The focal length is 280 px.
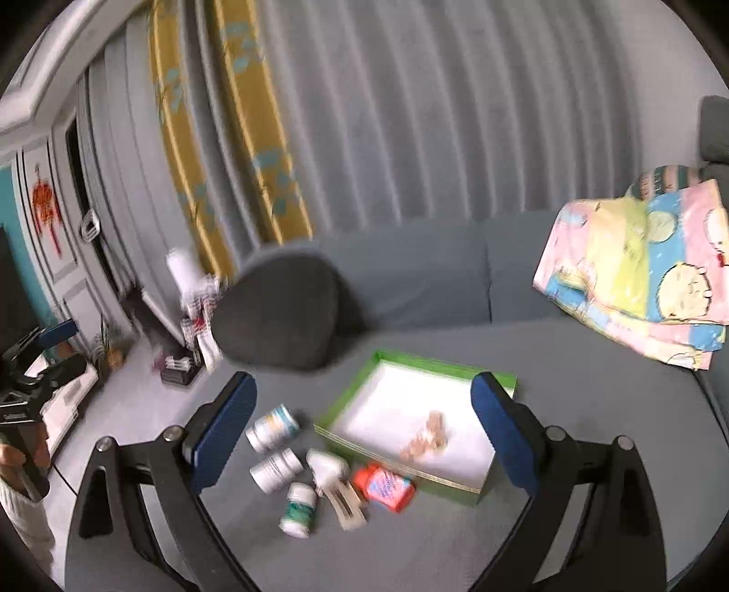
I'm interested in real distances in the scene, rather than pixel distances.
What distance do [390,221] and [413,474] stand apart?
93.9 centimetres

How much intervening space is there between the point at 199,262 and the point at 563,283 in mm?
1517

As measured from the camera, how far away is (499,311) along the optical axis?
0.64 m

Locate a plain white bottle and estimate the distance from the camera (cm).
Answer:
(276,470), 37.0 cm

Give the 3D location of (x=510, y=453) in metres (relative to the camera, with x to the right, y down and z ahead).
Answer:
(0.047, 0.051, 0.072)

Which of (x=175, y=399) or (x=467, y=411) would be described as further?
(x=175, y=399)

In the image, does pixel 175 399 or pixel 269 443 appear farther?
pixel 175 399

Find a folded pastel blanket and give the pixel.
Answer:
[647, 273]

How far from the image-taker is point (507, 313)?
629 mm

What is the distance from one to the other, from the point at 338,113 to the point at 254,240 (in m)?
0.64

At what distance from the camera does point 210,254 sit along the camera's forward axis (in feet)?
4.20

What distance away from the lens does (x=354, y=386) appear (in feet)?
1.58

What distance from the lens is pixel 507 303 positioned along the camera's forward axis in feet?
2.04

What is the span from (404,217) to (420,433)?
0.83 metres

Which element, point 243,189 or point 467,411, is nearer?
point 467,411

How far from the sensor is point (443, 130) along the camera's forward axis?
2.845 feet

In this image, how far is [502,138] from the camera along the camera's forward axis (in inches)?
32.77

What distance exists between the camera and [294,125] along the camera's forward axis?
0.93 m

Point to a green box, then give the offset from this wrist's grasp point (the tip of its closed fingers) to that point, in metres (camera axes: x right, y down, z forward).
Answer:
(438, 366), offset (0.123, 0.083, 0.335)

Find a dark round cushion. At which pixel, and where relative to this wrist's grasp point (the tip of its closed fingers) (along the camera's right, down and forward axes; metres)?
(278, 313), offset (-0.212, 0.003, 0.513)

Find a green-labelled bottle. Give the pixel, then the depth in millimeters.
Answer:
[298, 508], 307 millimeters

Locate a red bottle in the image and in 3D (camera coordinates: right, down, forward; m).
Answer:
[385, 487], at (0.026, 0.262, 0.320)

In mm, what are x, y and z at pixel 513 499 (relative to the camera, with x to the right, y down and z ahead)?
(204, 282, 274)
